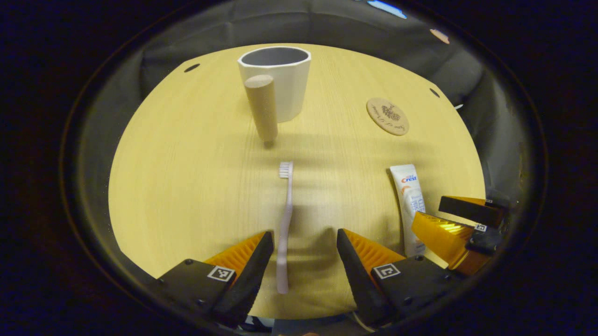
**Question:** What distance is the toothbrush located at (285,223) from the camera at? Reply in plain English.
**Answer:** It's about 15.3 cm away.

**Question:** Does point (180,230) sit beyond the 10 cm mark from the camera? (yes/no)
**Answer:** Yes.

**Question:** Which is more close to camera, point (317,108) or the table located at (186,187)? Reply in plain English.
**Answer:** The closer one is the table located at (186,187).

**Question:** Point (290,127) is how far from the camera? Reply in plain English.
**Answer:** Roughly 19.3 cm.

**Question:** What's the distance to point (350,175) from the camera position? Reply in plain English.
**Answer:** It's about 17.9 cm away.

